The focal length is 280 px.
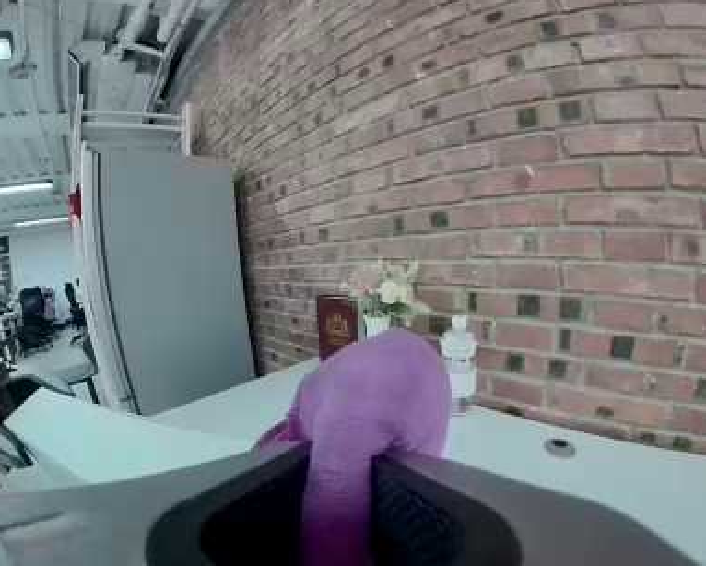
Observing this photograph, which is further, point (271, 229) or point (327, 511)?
point (271, 229)

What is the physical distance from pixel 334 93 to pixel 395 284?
596mm

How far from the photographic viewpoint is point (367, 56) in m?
0.633

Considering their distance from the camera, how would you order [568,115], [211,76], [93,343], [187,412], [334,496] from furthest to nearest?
[211,76] > [93,343] > [187,412] > [568,115] > [334,496]

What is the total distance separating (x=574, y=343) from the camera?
1.412 feet

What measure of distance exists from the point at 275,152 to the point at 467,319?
2.756ft

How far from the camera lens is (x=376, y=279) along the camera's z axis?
549 mm

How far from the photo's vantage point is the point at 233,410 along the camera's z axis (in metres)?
0.588

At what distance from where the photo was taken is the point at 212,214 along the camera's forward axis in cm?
97.1

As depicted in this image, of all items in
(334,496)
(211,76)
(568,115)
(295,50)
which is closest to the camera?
(334,496)

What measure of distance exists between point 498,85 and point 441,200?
0.853 ft

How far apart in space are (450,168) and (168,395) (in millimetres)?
1116

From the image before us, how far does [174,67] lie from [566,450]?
305.7 centimetres

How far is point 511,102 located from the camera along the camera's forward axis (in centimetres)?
44.8

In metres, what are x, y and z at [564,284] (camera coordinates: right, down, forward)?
(0.381, -0.003, 0.436)

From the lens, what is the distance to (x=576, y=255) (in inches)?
16.48

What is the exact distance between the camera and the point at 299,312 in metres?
0.954

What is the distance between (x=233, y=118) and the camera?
1.113 metres

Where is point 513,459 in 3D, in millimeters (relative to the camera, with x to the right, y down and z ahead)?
(270, 288, 375)

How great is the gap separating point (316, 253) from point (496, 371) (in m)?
0.597

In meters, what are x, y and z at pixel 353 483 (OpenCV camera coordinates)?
(0.000, 0.066, 0.079)

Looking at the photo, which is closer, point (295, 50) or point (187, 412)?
point (187, 412)
